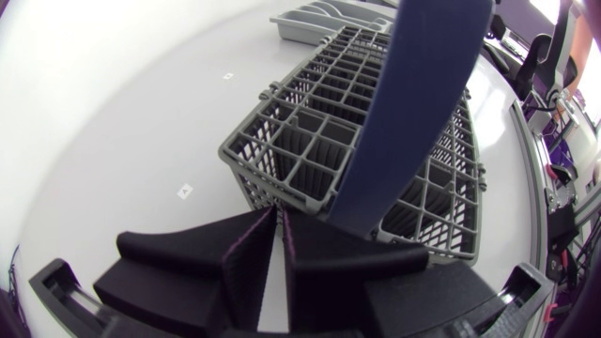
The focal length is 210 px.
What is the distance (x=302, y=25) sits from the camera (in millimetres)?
384

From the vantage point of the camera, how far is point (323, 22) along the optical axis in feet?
1.412

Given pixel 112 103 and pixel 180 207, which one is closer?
pixel 180 207

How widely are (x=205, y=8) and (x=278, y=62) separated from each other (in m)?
0.370

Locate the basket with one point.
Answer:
(325, 150)

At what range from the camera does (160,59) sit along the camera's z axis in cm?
45.0

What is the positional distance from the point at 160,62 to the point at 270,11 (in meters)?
0.407

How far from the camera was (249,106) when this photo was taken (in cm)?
30.9

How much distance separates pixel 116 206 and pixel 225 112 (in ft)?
0.704

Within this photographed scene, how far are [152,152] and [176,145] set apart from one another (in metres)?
0.041

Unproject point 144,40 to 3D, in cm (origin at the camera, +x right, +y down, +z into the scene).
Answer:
(-36.9, -28.1, 38.3)

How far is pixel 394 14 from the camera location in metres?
0.654

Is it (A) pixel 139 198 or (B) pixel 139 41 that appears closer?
(A) pixel 139 198

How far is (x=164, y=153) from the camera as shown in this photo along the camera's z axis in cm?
26.2

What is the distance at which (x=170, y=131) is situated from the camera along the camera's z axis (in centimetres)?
28.6

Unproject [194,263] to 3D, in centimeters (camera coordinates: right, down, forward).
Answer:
(-2.0, 2.3, 3.7)

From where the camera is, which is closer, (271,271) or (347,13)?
(271,271)

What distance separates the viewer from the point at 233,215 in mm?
211
